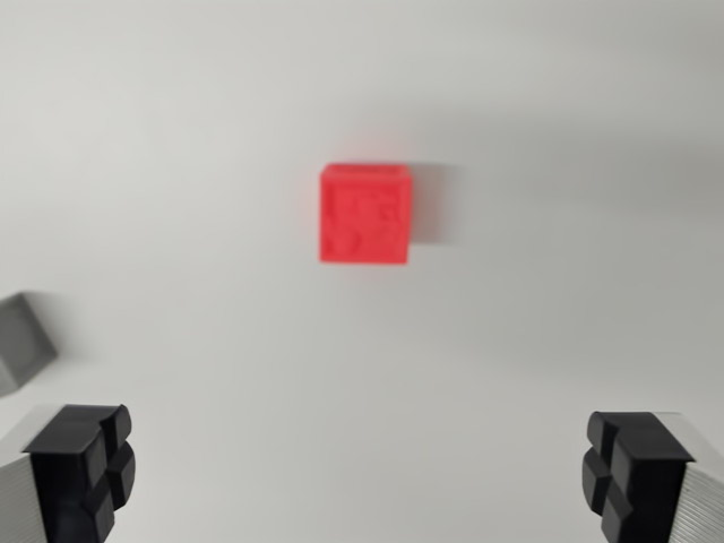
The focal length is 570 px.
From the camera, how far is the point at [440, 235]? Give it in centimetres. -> Along the camera's viewing axis, the point at [440, 235] is 39.4 centimetres out.
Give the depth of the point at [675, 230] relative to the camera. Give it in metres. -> The depth of the point at [675, 230] is 0.392 metres.
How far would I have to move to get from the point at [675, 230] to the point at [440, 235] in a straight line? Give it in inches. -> The direct distance between the point at [675, 230] and the point at [440, 235] works out to 6.3 inches.
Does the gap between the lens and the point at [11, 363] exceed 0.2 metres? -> Yes
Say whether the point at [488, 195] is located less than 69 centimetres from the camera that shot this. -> Yes
